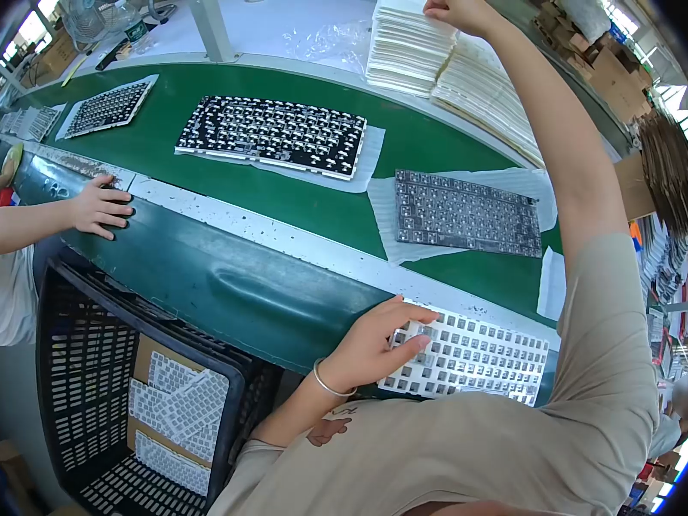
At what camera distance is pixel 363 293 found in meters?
0.361

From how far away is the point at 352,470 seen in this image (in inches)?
6.95

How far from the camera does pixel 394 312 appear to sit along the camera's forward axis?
0.284 meters

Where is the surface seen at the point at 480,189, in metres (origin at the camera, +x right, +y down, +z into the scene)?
(0.240, -0.120, 0.408)

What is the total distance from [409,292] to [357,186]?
0.170 m

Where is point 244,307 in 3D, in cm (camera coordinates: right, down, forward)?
(-13.8, 6.9, 34.6)

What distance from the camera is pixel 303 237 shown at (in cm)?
36.4

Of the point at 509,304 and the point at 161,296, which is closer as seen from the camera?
the point at 161,296

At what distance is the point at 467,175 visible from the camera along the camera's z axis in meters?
0.413

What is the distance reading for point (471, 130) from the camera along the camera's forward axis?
0.425m

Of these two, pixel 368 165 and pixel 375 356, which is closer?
pixel 375 356

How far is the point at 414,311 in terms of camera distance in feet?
0.941

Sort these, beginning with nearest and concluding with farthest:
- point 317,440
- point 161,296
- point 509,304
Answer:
point 317,440
point 161,296
point 509,304

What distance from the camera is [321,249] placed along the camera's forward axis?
364mm

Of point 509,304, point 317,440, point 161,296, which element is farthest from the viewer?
point 509,304

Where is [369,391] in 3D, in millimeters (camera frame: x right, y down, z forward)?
(37, 190, 341)

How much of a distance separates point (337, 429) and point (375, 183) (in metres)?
0.335

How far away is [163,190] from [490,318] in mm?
577

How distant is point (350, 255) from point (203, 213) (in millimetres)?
233

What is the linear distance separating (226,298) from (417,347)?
26.2cm

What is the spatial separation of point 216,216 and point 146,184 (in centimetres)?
17.2

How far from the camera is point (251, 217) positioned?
363 millimetres

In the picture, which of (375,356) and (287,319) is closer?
(375,356)
